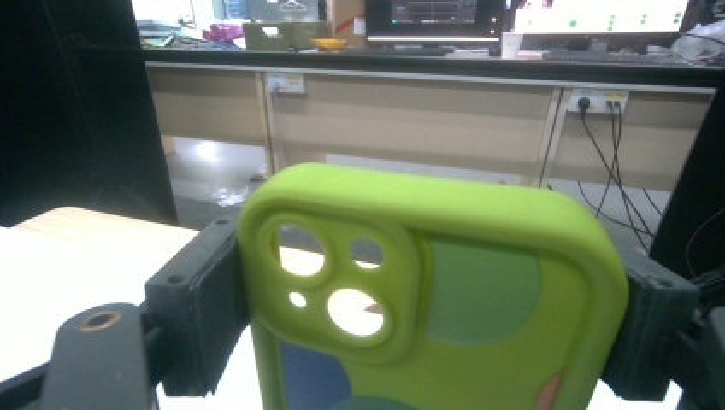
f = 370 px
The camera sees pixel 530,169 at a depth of one hundred forty-six centimetres.
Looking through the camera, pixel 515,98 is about one hundred thirty-five centimetres away.
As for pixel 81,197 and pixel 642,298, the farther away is pixel 81,197.
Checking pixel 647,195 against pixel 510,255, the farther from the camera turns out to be pixel 647,195.
